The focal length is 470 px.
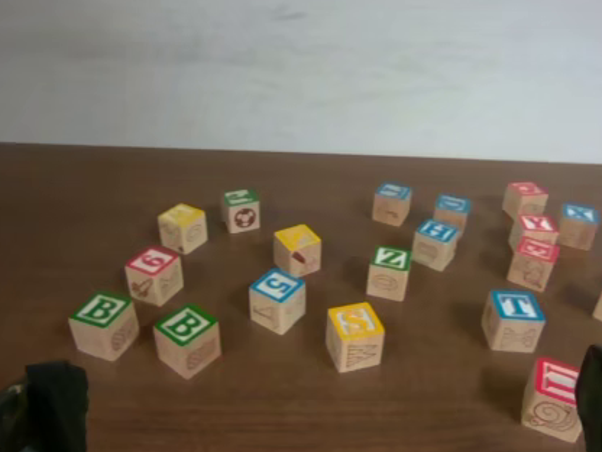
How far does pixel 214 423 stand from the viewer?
0.280m

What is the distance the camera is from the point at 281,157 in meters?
0.616

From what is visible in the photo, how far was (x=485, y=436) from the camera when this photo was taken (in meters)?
0.272

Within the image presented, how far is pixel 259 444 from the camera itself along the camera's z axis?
26.9 centimetres

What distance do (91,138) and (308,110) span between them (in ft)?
0.966

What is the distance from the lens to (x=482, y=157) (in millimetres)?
620

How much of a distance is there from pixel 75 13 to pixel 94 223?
10.56 inches

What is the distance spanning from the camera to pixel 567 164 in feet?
2.005

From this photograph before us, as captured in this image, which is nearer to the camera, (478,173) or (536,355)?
(536,355)

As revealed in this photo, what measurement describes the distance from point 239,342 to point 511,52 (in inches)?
18.28

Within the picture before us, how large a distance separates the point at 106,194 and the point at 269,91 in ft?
0.755

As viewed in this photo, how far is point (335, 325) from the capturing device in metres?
0.310

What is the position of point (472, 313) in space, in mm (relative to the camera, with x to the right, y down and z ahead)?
(134, 68, 362)

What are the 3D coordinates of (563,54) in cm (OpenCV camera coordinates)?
(31.5, -20.6, 54.4)

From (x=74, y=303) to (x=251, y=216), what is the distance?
168mm

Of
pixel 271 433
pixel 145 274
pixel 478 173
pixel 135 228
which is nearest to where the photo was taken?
pixel 271 433

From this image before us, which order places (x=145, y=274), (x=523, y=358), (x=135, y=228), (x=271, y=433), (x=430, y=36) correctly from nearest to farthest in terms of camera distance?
(x=271, y=433)
(x=523, y=358)
(x=145, y=274)
(x=135, y=228)
(x=430, y=36)

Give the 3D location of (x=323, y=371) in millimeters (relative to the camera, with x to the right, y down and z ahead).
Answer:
(15, 97, 314)

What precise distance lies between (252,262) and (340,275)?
7.8 cm

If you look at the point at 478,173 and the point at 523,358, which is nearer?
the point at 523,358

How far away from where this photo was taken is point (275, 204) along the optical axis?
1.665ft

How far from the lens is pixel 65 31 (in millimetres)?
567

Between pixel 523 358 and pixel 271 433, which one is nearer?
pixel 271 433
